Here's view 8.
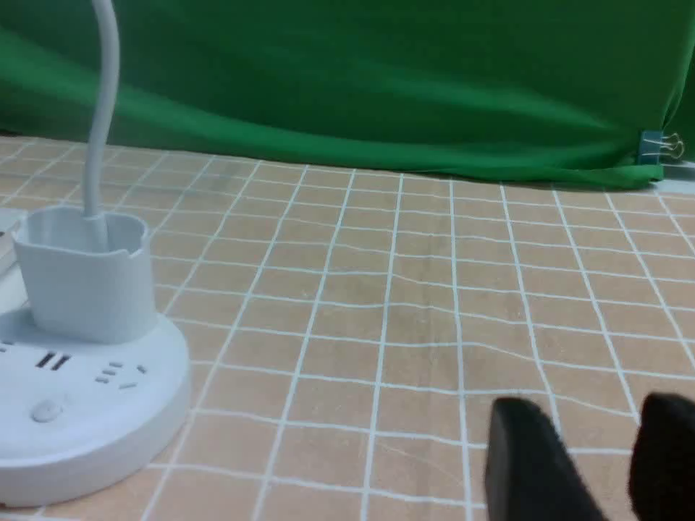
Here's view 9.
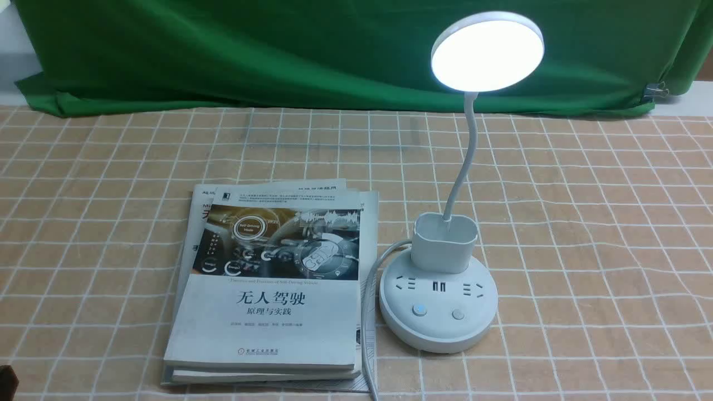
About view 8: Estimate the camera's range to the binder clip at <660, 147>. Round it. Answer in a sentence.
The estimated depth of the binder clip at <660, 147> from the camera is 64cm.
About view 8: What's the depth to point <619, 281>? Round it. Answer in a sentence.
The z-distance from the camera to point <619, 281> is 49cm.
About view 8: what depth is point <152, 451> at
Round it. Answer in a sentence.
The camera is separated from point <152, 451> by 32cm.
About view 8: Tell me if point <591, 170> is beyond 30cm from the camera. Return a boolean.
True
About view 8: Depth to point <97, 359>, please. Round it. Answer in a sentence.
Looking through the camera, point <97, 359> is about 34cm away.
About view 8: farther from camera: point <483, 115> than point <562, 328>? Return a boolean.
True
